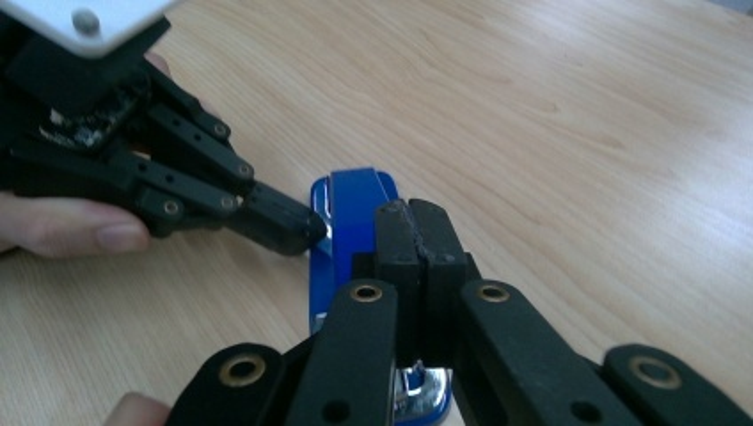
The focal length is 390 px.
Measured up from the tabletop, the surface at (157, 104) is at 0.076 m.
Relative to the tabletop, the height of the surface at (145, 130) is 0.071 m.
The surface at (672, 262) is 0.000 m above the tabletop.
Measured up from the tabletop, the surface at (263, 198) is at 0.046 m.
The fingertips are 0.087 m off the tabletop.
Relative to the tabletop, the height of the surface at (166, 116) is 0.074 m.
